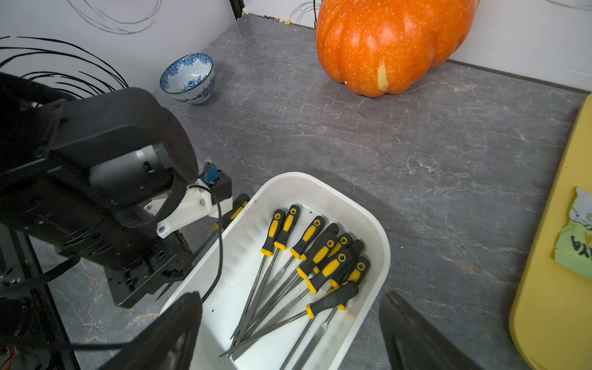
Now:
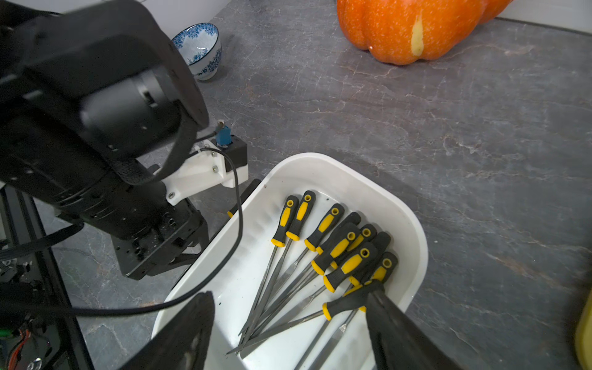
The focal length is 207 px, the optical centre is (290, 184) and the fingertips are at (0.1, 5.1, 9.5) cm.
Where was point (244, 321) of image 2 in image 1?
[236, 325]
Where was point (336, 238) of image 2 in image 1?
[318, 246]
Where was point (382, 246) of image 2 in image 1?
[356, 252]
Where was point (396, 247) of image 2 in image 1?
[368, 253]
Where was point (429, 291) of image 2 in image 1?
[397, 290]
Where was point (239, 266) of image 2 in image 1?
[231, 275]
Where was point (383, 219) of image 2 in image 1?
[357, 229]
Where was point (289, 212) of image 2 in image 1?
[277, 224]
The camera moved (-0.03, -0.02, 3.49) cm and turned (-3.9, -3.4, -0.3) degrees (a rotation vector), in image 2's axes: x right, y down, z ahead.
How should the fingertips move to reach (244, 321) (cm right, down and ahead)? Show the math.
In image 1: (236, 325)
Lens distortion: small
Corrected for the turn = (236, 325) rotated by (3.9, 3.4, 0.3) degrees = (250, 303)
Parallax in y = 303 - 321 = -18 px
Pixels from centre = 303 - 184 = 119 px
Depth = (focal length * move down - pixels from centre * move ahead) / parallax = (207 * (-0.02) - 119 * 3.49) / (-18) = (-4.14 - 415.31) / (-18) = -419.45 / (-18) = 23.3 cm
Right of the camera ~ -5.1 cm
Down from the camera ~ 14.4 cm
From the fingertips = (right, down, depth) - fingertips = (-5.1, 14.4, 23.3) - (0.1, 5.1, 9.5) = (-5.2, 9.3, 13.8) cm
If I closed now, would that point be between the fingertips? no
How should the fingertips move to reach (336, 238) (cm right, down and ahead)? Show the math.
In image 1: (318, 246)
Lens distortion: small
Corrected for the turn = (318, 246) rotated by (3.9, 3.4, 0.3) degrees = (330, 232)
Parallax in x = 330 - 336 = -6 px, too small to triangulate
Depth ~ 22.1 cm
Right of the camera ~ 5.0 cm
Down from the camera ~ 5.4 cm
From the fingertips = (right, down, depth) - fingertips = (5.0, 5.4, 22.1) - (0.1, 5.1, 9.5) = (4.9, 0.3, 12.6) cm
If I closed now, would that point be between the fingertips? no
